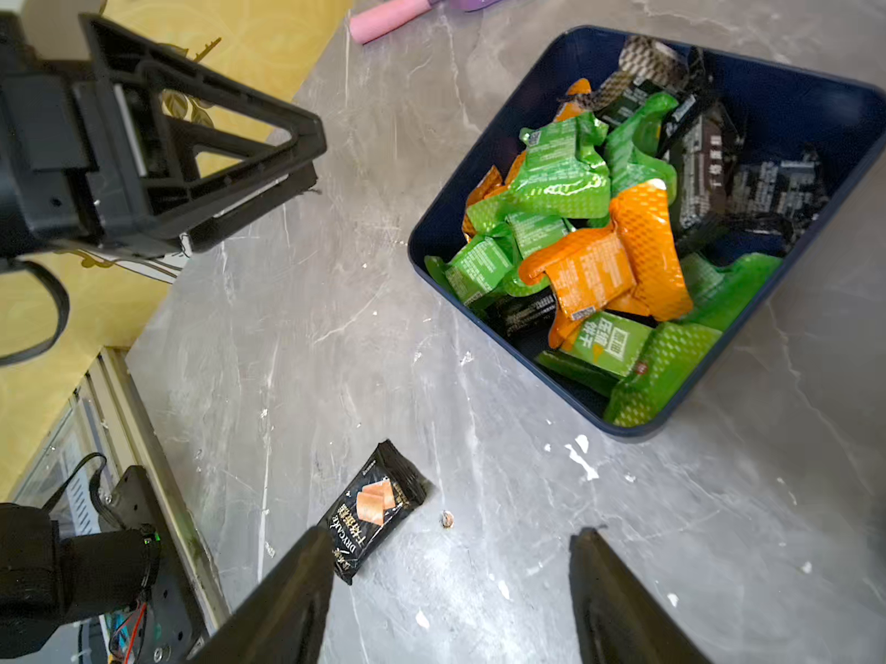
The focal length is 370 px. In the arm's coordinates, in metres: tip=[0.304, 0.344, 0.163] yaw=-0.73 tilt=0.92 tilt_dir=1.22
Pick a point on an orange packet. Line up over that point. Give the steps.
Orange packet: pixel (640, 203)
Spot straight below the gripper: (555, 514)
Gap right in the picture ~ 0.068 m
Gap up in the picture ~ 0.146 m
Picture right, in the arm's axes = (cos(yaw), sin(yaw)) = (cos(-0.73), sin(-0.73)) = (0.745, -0.667)
Picture up, in the arm's axes = (-sin(yaw), cos(yaw)) = (0.667, 0.745)
Move = gap right * picture right + gap up * picture up = 0.068 * (0.745, -0.667) + 0.146 * (0.667, 0.745) = (0.148, 0.063) m
New position = tip + move = (0.304, 0.344) + (0.148, 0.063) = (0.452, 0.407) m
Distance to move = sqrt(0.148**2 + 0.063**2) = 0.161 m
Lined up before the move (within 0.02 m)? 0.161 >= 0.02, so no
